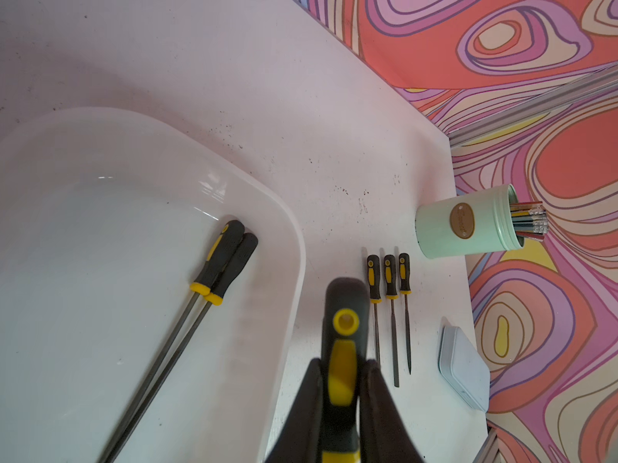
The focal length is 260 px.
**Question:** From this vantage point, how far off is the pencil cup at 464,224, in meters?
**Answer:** About 0.439 meters.

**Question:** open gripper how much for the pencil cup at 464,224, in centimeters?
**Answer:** About 9.6 centimeters.

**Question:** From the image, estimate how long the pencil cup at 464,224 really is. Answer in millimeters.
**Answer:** About 154 millimeters.

